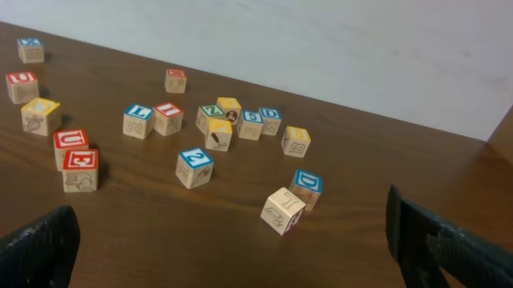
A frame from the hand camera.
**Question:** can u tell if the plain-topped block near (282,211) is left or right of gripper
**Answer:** Right

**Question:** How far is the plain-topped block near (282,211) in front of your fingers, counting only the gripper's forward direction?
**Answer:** About 16.9 cm

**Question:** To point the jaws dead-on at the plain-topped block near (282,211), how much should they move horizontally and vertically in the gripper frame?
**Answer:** Right by 5.1 cm and down by 13.7 cm

